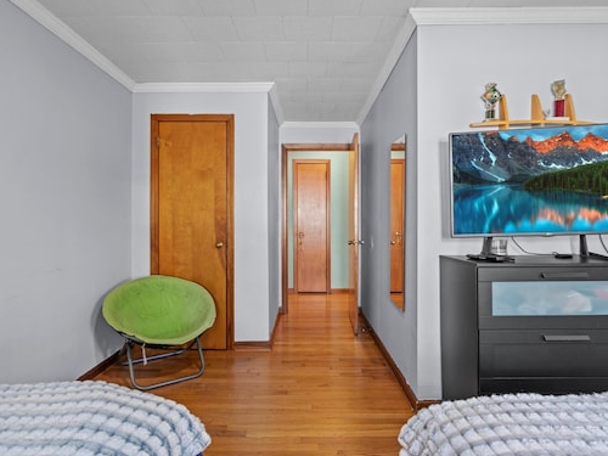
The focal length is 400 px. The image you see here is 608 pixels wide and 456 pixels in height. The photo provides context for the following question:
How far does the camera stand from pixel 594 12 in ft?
7.96

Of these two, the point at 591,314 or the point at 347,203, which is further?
the point at 347,203

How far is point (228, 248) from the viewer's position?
382 cm

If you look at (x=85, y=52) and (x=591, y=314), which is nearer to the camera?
(x=591, y=314)

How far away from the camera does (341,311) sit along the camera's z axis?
17.8 ft

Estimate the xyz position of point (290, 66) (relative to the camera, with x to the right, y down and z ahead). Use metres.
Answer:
(-0.12, -1.34, 3.35)

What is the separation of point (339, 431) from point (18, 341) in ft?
6.21

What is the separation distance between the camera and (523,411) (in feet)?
3.60

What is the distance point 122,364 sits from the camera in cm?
346

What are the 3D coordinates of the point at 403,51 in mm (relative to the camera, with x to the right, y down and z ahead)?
(706, -1257, 2873)

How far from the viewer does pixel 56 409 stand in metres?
1.14

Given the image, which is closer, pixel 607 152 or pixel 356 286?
pixel 607 152

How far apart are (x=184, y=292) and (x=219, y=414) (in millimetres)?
1223

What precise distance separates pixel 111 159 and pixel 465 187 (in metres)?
2.78

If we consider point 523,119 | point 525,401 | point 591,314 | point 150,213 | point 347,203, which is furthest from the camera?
point 347,203

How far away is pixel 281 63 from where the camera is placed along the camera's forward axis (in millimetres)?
3299

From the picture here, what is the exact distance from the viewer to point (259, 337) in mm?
3846

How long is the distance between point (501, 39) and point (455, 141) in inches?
33.6

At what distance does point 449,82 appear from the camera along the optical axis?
97.4 inches

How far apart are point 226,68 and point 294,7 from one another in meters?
1.16

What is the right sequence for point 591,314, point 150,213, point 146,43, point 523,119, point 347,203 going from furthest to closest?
point 347,203 → point 150,213 → point 146,43 → point 523,119 → point 591,314

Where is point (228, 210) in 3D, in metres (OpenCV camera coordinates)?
(-0.72, -0.16, 3.82)

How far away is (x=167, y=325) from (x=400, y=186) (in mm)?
2138
